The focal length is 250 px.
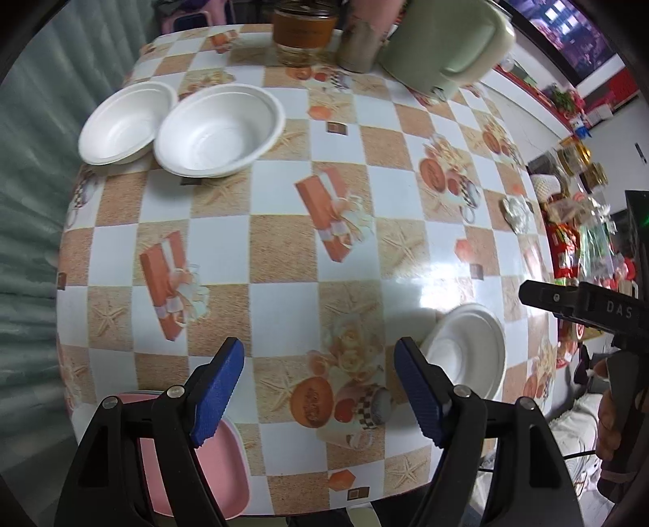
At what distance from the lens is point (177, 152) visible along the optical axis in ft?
0.650

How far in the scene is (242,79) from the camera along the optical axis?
0.816 ft

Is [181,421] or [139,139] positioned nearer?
[181,421]

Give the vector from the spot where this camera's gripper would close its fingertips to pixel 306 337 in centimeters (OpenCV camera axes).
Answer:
(-1.0, 1.8, 8.3)

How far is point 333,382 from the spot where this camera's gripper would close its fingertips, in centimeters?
10.1

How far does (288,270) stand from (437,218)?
176 millimetres

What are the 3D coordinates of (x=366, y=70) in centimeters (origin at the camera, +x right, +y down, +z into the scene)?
(7.2, -31.3, 27.9)

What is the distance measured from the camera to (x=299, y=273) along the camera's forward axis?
22.1cm

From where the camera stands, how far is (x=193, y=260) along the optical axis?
20.6 cm

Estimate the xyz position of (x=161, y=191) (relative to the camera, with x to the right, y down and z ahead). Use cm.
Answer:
(-16.1, -8.7, 20.9)

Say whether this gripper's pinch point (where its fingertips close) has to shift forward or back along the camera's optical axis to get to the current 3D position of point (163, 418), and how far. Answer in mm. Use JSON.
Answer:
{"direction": "back", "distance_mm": 74}

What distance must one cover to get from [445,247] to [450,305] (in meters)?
0.064

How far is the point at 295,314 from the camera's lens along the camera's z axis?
0.215m

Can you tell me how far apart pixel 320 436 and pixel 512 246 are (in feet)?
1.128

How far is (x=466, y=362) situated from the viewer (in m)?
0.231

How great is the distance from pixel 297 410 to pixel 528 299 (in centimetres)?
20.8

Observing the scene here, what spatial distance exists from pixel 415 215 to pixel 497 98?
1.569ft

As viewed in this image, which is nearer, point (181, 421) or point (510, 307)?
point (181, 421)

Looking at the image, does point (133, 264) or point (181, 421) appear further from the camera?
point (133, 264)

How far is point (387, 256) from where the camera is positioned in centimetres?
23.9

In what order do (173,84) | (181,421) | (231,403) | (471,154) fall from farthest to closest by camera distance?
(471,154) > (173,84) > (231,403) > (181,421)

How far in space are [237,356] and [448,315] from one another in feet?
0.552

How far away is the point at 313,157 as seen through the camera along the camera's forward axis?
0.243m

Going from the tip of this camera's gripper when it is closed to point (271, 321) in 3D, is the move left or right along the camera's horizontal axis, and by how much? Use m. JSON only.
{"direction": "left", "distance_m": 0.041}

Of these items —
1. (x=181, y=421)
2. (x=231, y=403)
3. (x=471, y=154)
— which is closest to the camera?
(x=181, y=421)

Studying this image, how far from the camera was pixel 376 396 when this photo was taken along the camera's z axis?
21.6 cm

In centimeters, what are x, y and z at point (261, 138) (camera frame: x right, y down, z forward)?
(-5.9, -14.4, 22.7)
